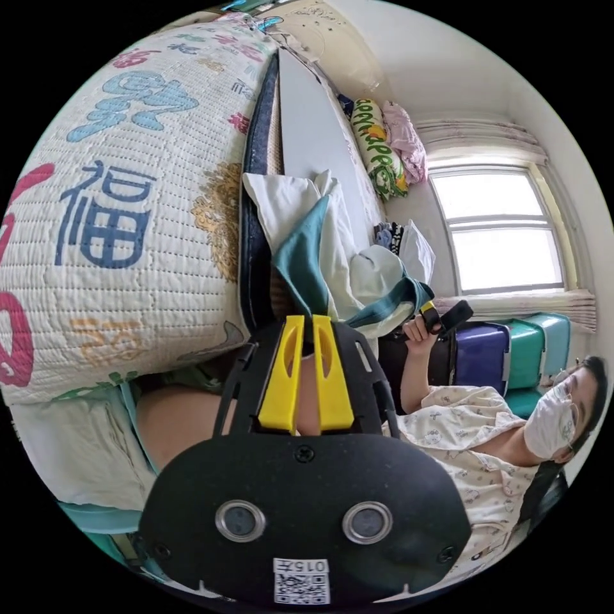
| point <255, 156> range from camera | 25 centimeters |
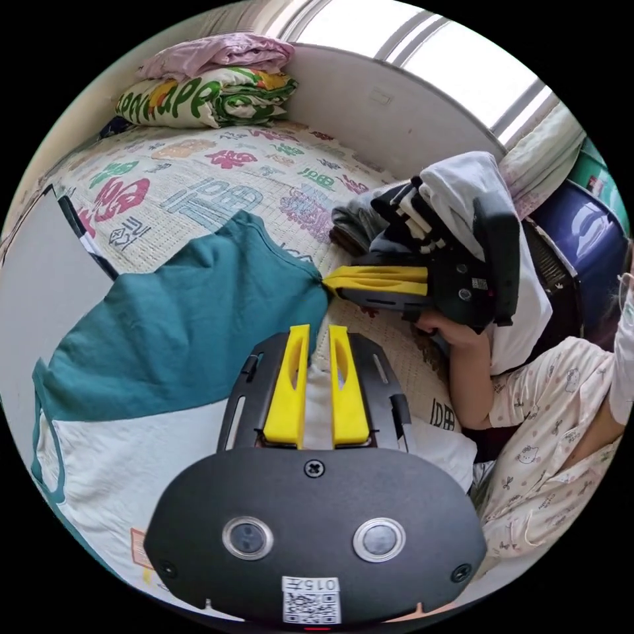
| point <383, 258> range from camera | 29 centimeters |
